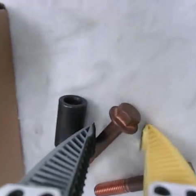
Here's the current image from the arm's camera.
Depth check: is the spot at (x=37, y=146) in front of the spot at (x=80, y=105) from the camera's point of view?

nope

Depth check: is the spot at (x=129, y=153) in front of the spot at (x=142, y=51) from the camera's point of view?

nope

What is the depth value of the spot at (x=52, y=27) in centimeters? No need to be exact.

The camera sees the spot at (x=52, y=27) at a depth of 13 cm.

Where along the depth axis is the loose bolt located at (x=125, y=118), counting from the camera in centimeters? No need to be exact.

The distance between the lens and the loose bolt located at (x=125, y=118) is 12 cm.

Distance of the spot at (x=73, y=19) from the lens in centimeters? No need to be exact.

The estimated depth of the spot at (x=73, y=19) from the camera is 12 cm.

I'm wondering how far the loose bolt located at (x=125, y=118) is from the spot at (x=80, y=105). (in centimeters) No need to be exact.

The spot at (x=80, y=105) and the loose bolt located at (x=125, y=118) sit about 3 cm from each other.

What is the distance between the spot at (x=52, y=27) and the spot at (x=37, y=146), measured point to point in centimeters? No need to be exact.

The distance separating the spot at (x=52, y=27) and the spot at (x=37, y=146) is roughly 10 cm.

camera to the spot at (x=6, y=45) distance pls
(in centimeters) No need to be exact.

Seen from the camera, the spot at (x=6, y=45) lies at a depth of 14 cm.

